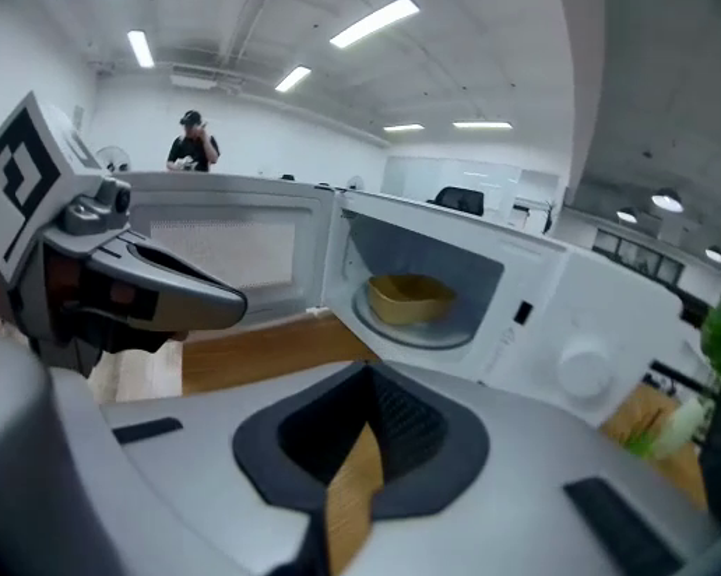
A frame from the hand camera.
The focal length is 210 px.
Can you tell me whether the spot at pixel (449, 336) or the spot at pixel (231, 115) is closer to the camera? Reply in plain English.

In the depth comparison of the spot at pixel (449, 336) and the spot at pixel (231, 115), the closer one is the spot at pixel (449, 336).

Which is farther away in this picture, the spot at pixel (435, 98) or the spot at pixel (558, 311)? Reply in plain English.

Of the spot at pixel (435, 98) and the spot at pixel (558, 311), the more remote from the camera is the spot at pixel (435, 98).

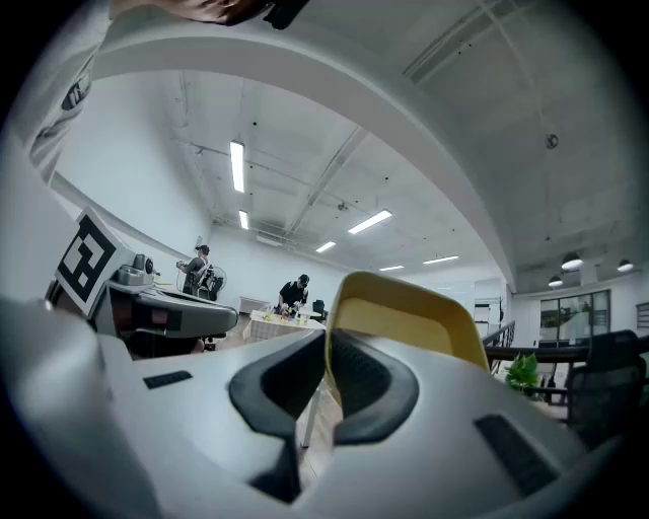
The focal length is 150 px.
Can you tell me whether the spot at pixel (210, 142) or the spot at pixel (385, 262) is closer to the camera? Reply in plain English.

In the depth comparison of the spot at pixel (210, 142) and the spot at pixel (385, 262), the closer one is the spot at pixel (210, 142).

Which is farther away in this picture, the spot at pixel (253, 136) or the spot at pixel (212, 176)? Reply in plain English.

Of the spot at pixel (253, 136) and the spot at pixel (212, 176), the more remote from the camera is the spot at pixel (212, 176).

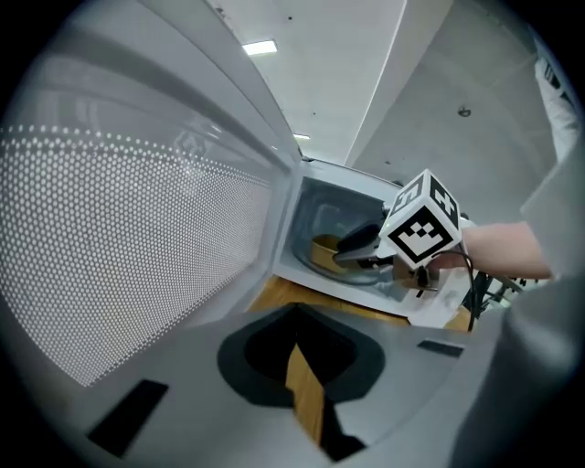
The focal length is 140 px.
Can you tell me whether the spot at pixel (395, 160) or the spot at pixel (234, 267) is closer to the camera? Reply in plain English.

In the depth comparison of the spot at pixel (395, 160) and the spot at pixel (234, 267), the closer one is the spot at pixel (234, 267).

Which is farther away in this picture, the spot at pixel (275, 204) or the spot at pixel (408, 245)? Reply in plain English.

Of the spot at pixel (275, 204) and the spot at pixel (408, 245), the more remote from the camera is the spot at pixel (275, 204).

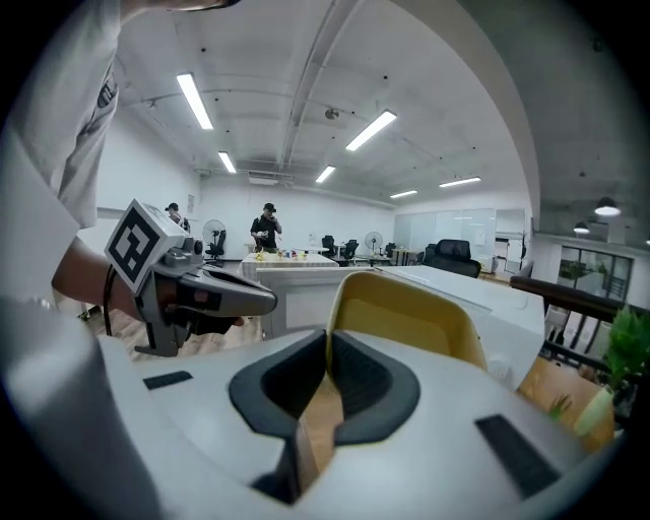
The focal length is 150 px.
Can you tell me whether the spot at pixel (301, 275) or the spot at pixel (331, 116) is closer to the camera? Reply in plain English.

In the depth comparison of the spot at pixel (301, 275) and the spot at pixel (331, 116), the closer one is the spot at pixel (301, 275).

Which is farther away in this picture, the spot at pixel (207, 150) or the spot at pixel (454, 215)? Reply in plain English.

Of the spot at pixel (207, 150) and the spot at pixel (454, 215), the more remote from the camera is the spot at pixel (454, 215).

